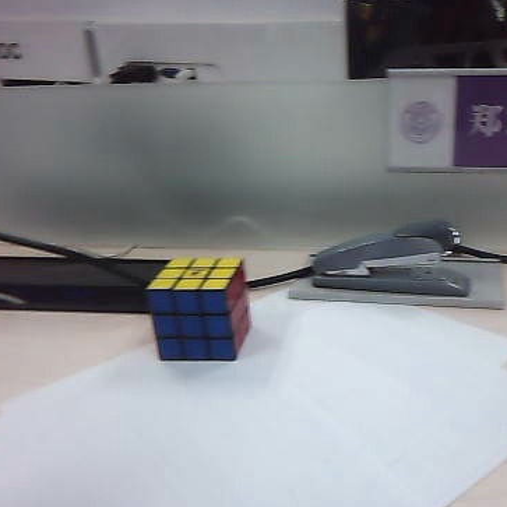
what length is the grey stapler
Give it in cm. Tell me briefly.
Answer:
The longest side of the grey stapler is approximately 10.8 cm.
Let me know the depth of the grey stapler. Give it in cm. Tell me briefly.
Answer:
The z-distance from the camera to the grey stapler is 53.6 cm.
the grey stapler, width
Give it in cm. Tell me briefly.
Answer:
The physical width of the grey stapler comes out to 5.0 cm.
